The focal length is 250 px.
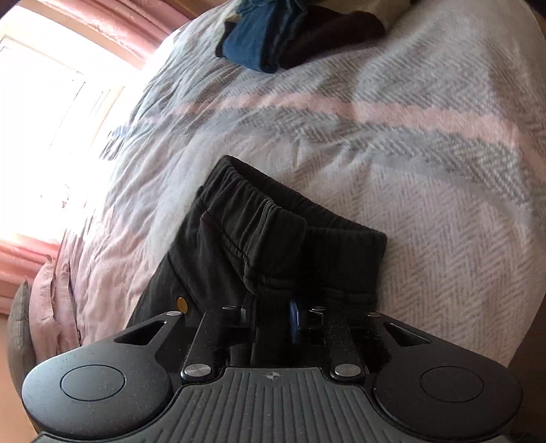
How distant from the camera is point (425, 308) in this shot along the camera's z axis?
0.141 metres

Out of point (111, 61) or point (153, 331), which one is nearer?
point (153, 331)

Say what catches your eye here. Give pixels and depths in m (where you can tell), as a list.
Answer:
- small round orange-yellow stud [182,303]
- black pants [273,245]: 0.144 m
- woven bedspread [426,211]: 0.157 m

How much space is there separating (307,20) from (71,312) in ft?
3.365

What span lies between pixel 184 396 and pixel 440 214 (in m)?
0.180

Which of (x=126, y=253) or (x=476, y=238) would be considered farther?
(x=126, y=253)

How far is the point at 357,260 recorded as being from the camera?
0.484 ft

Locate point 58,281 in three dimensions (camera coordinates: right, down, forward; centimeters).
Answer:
(-85.5, 18.4, 76.8)

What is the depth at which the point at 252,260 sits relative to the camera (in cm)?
14.6

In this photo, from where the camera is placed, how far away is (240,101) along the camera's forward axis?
0.353 m

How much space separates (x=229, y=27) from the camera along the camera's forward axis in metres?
0.399

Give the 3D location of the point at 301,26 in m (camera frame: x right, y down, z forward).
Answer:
(0.043, -0.278, 0.253)

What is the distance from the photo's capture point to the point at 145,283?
1.320ft

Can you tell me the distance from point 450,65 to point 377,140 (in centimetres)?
10.9

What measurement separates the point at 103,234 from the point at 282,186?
2.053ft

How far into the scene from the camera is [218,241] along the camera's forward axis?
0.595 ft

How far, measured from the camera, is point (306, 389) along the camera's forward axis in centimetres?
5.1

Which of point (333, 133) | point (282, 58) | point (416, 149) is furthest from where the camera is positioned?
point (282, 58)
